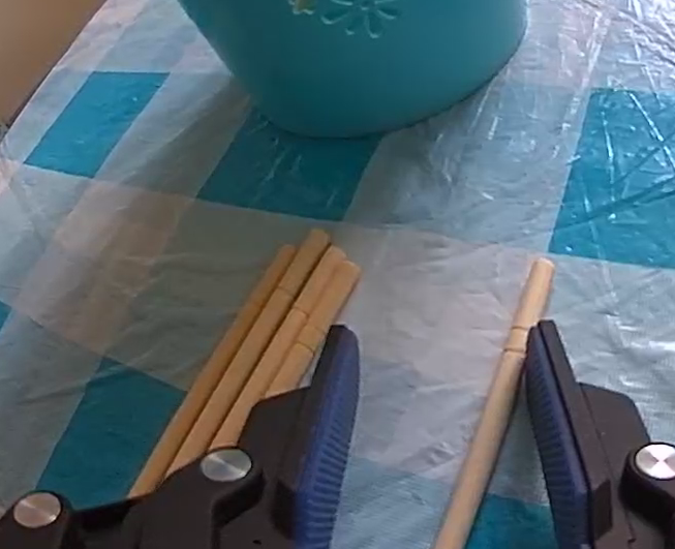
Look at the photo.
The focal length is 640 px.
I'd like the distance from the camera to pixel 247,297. 166 mm
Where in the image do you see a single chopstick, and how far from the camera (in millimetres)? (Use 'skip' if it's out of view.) 476,460, 120 mm
